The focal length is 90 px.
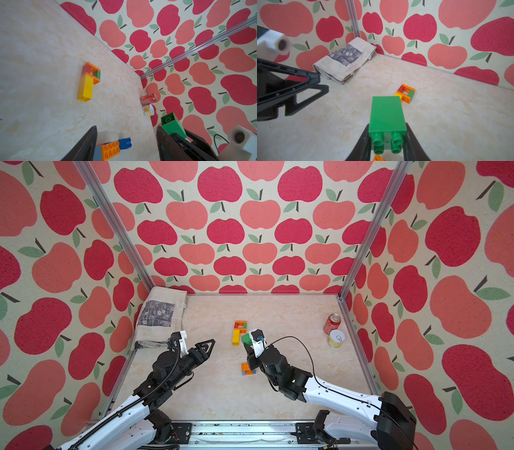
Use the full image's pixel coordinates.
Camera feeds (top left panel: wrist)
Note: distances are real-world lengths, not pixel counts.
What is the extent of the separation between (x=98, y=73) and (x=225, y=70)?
33.77 inches

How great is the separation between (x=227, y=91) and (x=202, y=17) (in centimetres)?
48.3

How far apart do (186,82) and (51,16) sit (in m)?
0.909

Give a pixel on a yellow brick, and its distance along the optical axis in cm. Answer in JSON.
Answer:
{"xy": [85, 87], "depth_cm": 29.3}

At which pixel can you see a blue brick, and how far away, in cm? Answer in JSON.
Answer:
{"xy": [125, 143], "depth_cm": 34.0}

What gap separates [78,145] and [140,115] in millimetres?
580

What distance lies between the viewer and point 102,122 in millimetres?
334

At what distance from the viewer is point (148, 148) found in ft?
1.753

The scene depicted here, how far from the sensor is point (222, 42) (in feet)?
2.295

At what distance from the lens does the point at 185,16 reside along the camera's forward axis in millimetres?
565

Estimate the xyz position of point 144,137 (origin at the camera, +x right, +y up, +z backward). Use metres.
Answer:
(0.111, -0.333, -0.548)

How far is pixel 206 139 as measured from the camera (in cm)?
57.0

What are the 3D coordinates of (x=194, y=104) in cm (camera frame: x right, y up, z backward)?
(50.4, -17.5, -66.5)

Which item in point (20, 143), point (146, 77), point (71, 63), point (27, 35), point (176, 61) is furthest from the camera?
point (146, 77)

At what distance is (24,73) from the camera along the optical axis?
20.8 cm

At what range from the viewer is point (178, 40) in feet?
2.305

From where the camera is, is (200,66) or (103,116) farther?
(200,66)

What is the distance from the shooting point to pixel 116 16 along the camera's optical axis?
1.582ft

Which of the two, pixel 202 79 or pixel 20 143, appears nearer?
pixel 20 143
